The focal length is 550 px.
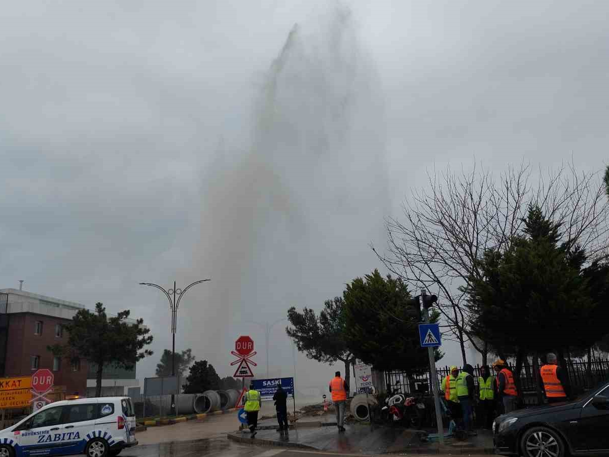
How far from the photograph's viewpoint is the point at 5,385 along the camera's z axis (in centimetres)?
2118

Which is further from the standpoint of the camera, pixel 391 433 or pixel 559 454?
pixel 391 433

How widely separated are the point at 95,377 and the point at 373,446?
5388 centimetres

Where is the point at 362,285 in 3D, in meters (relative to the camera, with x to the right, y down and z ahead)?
(2.19, 2.17, 20.89)

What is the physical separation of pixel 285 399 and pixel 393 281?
6.18m

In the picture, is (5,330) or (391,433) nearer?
(391,433)

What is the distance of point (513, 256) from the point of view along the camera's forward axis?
48.8 feet

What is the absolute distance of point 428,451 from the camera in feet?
39.9

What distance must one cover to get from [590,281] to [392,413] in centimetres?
726

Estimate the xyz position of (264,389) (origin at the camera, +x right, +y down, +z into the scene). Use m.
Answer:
(-1.50, 6.12, 21.03)

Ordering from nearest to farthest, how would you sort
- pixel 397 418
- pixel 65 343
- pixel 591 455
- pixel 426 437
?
pixel 591 455 < pixel 426 437 < pixel 397 418 < pixel 65 343

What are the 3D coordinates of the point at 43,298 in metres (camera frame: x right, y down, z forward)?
(-33.40, 8.98, 70.95)

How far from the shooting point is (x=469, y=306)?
1828 cm

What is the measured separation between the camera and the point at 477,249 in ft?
64.6

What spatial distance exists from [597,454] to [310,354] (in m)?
39.5

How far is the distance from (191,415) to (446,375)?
22180 mm

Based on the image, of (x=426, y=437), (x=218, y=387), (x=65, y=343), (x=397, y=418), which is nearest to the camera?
(x=426, y=437)

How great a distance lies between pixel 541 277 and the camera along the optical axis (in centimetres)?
1434

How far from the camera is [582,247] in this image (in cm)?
1792

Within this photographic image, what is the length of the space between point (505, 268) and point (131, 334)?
117 feet

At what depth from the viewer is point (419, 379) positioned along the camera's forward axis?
2094 cm

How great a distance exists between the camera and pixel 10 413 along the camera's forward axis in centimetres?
2567

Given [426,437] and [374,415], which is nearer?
[426,437]
